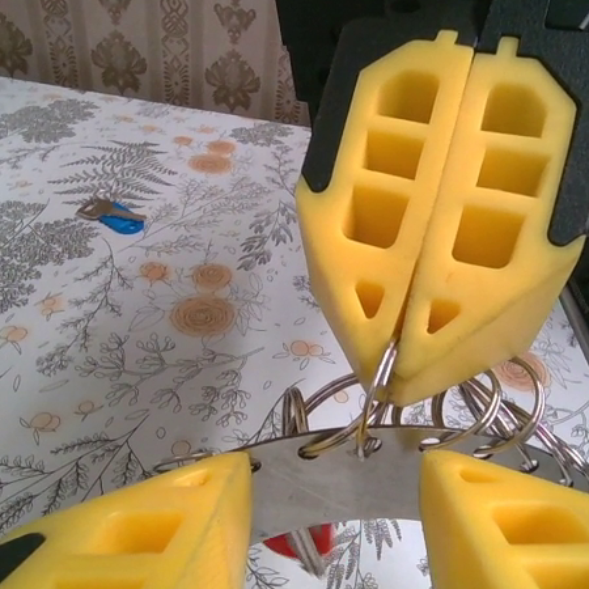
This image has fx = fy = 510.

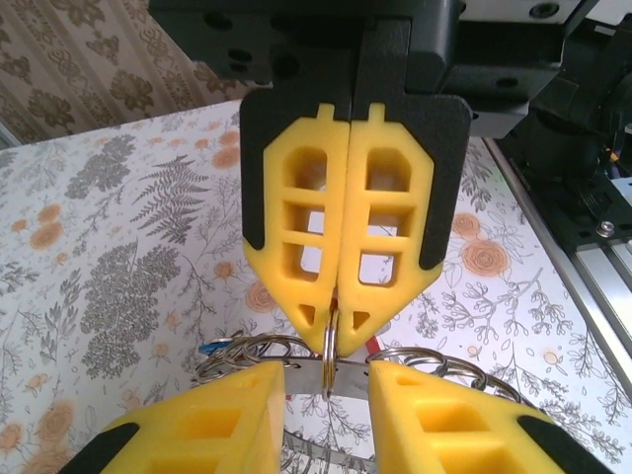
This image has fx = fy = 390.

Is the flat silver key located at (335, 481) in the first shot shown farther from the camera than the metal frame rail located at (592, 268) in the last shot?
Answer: no
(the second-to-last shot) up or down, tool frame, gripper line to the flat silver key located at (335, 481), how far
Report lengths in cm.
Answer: down 0.5
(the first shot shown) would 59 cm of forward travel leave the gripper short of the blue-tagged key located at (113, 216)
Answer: no
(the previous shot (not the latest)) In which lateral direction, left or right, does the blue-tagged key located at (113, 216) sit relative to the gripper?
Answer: left
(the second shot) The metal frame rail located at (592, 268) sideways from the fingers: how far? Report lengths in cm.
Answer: right 22.9
